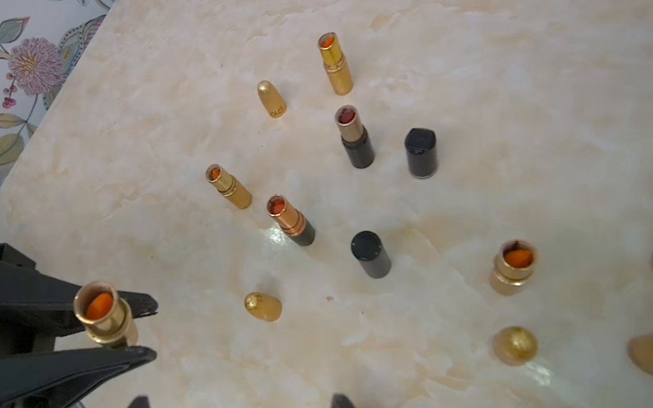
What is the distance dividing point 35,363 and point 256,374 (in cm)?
18.4

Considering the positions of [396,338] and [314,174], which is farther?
[314,174]

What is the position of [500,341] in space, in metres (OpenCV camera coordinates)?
(0.096, 0.074, 0.246)

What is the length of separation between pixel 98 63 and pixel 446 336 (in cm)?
57.0

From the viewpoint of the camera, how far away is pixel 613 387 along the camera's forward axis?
24.4cm

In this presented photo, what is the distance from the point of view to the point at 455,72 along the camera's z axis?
34.3 centimetres

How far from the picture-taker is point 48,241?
411mm

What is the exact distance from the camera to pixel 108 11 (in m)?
0.606

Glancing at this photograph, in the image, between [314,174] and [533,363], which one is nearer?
[533,363]

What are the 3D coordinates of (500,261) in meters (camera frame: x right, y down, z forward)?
(0.089, 0.029, 0.230)

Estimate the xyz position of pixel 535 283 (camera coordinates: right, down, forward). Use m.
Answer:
(0.125, 0.047, 0.271)

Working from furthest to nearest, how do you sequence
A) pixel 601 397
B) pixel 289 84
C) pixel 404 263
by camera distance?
pixel 289 84 → pixel 404 263 → pixel 601 397

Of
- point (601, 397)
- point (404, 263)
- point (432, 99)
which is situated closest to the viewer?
point (601, 397)

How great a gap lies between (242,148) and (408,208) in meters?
0.171

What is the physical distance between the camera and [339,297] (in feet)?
0.975

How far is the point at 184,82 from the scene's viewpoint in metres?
0.440

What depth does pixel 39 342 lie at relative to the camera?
166 mm

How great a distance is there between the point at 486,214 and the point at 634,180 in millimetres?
80

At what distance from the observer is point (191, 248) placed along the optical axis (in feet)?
1.146

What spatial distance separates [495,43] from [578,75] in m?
0.062

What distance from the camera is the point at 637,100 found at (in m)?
0.299

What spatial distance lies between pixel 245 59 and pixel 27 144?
1.278 ft

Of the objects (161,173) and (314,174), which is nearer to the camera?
(314,174)
